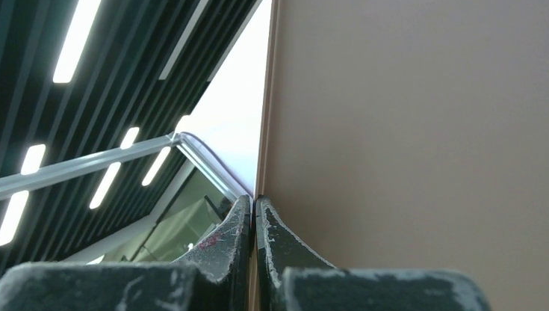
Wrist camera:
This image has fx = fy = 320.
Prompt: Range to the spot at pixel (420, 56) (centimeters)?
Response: Maybe 16.6 cm.

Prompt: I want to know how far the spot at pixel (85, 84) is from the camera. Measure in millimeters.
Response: Approximately 1989 mm.

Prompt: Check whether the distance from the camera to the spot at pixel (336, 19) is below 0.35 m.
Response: Yes

